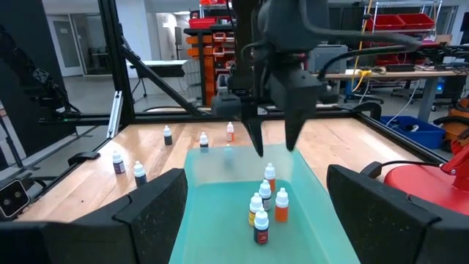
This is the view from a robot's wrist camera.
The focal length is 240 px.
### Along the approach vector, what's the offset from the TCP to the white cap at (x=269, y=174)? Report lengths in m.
Roughly 0.241 metres

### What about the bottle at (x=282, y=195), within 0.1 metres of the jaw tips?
No

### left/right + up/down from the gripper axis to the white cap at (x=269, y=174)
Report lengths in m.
0.044 metres right and 0.144 metres down

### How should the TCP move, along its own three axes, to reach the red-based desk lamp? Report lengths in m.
0.290 metres right, 0.138 metres down and 0.209 metres forward

